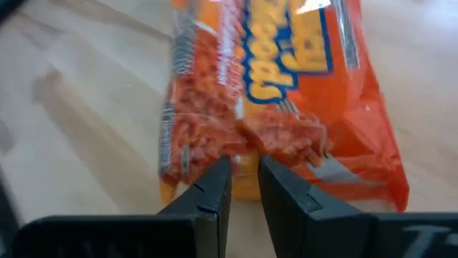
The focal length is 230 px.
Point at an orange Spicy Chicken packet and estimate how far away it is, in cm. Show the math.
Pixel: (275, 96)
Edge pixels: (167, 98), (383, 105)
Apparent span = √((383 − 167)² + (105 − 98)²) = 216 px
Real span ≈ 10.2 cm
Depth = focal length × real span ÷ apparent span = 230 × 10.2 ÷ 216 = 10.9 cm
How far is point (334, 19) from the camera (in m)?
0.12
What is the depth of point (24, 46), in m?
0.31
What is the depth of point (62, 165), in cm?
19.0
